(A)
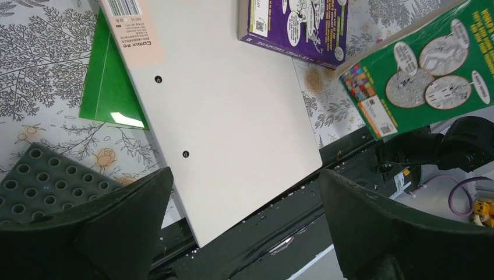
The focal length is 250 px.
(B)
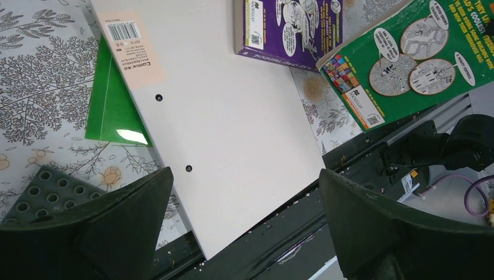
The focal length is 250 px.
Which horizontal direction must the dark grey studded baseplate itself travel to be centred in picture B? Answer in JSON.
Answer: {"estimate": "right"}
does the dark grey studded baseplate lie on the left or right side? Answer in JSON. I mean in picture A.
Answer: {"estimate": "left"}
